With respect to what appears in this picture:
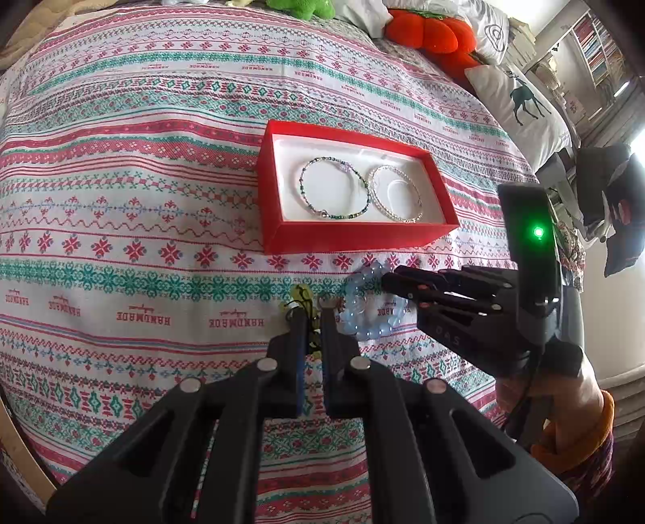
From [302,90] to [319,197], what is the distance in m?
0.18

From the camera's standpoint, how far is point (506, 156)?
14.69 inches

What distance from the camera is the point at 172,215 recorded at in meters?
0.16

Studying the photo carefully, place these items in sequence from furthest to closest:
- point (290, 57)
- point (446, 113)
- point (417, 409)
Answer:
point (446, 113), point (290, 57), point (417, 409)

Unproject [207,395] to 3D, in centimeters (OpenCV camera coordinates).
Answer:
(-3.4, 4.6, 6.6)

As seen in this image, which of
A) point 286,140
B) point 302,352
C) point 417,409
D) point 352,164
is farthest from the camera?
point 352,164

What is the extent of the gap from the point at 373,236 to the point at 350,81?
0.904 ft

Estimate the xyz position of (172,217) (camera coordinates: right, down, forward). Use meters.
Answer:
(-0.104, -0.027, 0.163)

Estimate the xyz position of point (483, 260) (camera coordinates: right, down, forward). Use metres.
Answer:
(0.250, 0.009, 0.299)

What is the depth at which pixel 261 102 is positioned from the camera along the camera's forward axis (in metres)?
0.23

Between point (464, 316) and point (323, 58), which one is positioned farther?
point (323, 58)

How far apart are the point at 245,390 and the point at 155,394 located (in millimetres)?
111

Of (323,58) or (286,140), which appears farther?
(323,58)

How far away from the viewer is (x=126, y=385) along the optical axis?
0.383ft

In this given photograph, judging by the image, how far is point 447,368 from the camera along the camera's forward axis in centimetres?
20.6

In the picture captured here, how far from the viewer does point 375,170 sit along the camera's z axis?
22.0 centimetres

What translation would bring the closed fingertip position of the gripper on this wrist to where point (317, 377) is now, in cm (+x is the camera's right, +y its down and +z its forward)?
(0.4, 5.7, 3.9)

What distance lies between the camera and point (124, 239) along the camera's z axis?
14.4 centimetres

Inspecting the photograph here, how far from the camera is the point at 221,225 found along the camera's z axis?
0.601 feet

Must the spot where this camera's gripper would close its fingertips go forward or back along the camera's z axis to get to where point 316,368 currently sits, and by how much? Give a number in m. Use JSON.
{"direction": "forward", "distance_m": 0.042}

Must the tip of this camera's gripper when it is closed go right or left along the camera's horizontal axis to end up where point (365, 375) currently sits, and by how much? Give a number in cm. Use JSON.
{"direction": "right", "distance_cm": 1.7}

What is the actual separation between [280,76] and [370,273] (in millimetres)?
264

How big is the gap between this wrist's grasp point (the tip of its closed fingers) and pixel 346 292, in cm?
8.3

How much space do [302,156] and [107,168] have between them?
172 mm

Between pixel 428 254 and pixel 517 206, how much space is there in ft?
0.57

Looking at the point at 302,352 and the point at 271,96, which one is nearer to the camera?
the point at 302,352

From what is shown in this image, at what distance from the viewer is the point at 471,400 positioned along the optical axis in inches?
8.28
